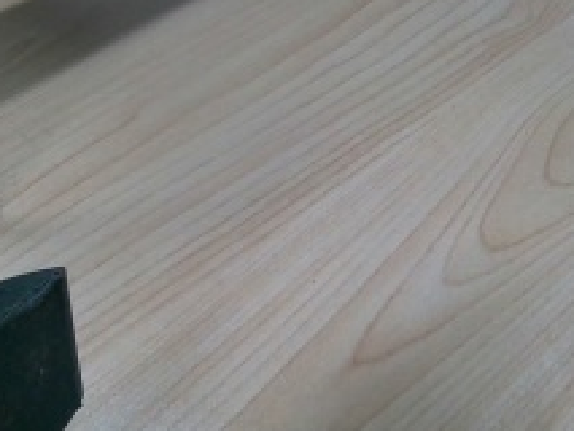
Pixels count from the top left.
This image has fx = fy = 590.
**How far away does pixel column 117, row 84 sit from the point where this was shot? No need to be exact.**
36 cm

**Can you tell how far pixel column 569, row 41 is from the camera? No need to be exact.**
34 cm

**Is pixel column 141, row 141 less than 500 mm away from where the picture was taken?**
yes

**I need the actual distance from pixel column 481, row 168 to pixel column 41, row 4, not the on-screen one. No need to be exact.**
35 cm

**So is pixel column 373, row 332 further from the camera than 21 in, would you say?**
no

